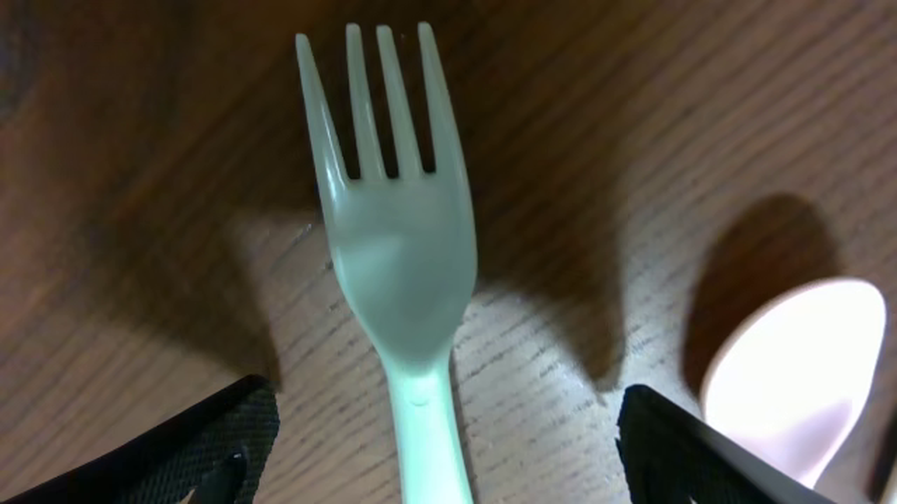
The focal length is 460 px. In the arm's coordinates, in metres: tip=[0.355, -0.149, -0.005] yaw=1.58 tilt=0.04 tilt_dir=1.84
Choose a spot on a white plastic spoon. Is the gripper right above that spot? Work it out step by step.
White plastic spoon: pixel (792, 366)
Where the gripper would land: (442, 407)
Gap right in the image ≈ 0.071 m
Gap up in the image ≈ 0.012 m
Image right, in the arm's axes = (cos(yaw), sin(yaw)) = (cos(1.58), sin(1.58)) = (-0.009, 1.000)
Image up, in the arm's axes = (-sin(yaw), cos(yaw)) = (-1.000, -0.009)
Move = gap right × image right + gap up × image up = 0.071 × (-0.009, 1.000) + 0.012 × (-1.000, -0.009) = (-0.013, 0.071) m
Goal = tip + move = (0.355, -0.149) + (-0.013, 0.071) = (0.342, -0.078) m
Length of the move = √((-0.013)² + 0.071²) = 0.072 m
Lined up (within 0.02 m)? 0.072 ≥ 0.02, so no
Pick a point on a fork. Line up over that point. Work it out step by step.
Fork: pixel (397, 221)
Where the gripper would land: (442, 407)
Gap right in the image ≈ -0.008 m
Gap up in the image ≈ 0.043 m
Image right, in the arm's axes = (cos(yaw), sin(yaw)) = (cos(1.58), sin(1.58)) = (-0.009, 1.000)
Image up, in the arm's axes = (-sin(yaw), cos(yaw)) = (-1.000, -0.009)
Move = gap right × image right + gap up × image up = -0.008 × (-0.009, 1.000) + 0.043 × (-1.000, -0.009) = (-0.043, -0.008) m
Goal = tip + move = (0.355, -0.149) + (-0.043, -0.008) = (0.312, -0.157) m
Length of the move = √((-0.043)² + (-0.008)²) = 0.044 m
Lined up before the move (within 0.02 m)? 0.044 ≥ 0.02, so no
